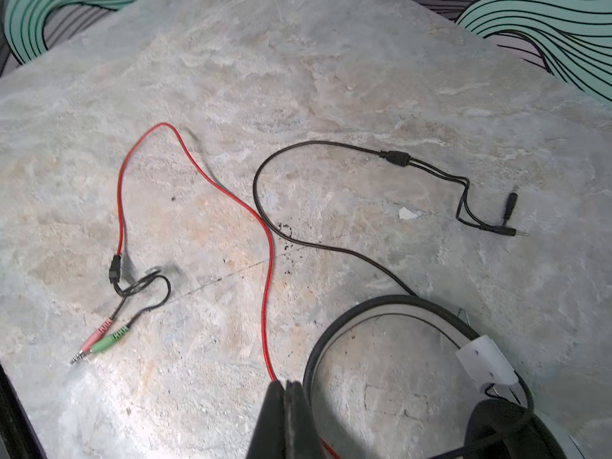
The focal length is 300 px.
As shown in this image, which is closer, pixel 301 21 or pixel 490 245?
pixel 490 245

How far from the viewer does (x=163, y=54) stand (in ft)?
1.46

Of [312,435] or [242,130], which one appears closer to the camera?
[312,435]

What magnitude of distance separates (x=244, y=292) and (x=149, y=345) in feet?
0.34

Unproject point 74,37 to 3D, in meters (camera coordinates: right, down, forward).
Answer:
(-0.374, -0.290, 0.454)

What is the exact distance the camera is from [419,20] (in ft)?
1.60

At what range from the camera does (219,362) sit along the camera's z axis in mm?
283

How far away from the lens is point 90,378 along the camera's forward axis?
272mm

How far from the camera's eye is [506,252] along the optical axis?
0.34 m

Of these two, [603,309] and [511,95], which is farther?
[511,95]

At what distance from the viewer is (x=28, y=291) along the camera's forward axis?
299mm

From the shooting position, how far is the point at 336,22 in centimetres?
48.1

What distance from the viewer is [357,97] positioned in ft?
1.38

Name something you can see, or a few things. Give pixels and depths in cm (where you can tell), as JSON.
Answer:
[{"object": "table", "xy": [305, 239], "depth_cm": 33.5}, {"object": "white headphones", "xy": [486, 359], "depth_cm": 24.5}, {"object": "red cable", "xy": [270, 260]}]

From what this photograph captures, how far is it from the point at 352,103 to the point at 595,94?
33.7cm

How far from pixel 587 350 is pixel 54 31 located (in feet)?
2.71

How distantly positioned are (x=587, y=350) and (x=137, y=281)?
1.453 feet

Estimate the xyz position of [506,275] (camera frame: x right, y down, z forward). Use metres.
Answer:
(0.205, 0.044, 0.329)
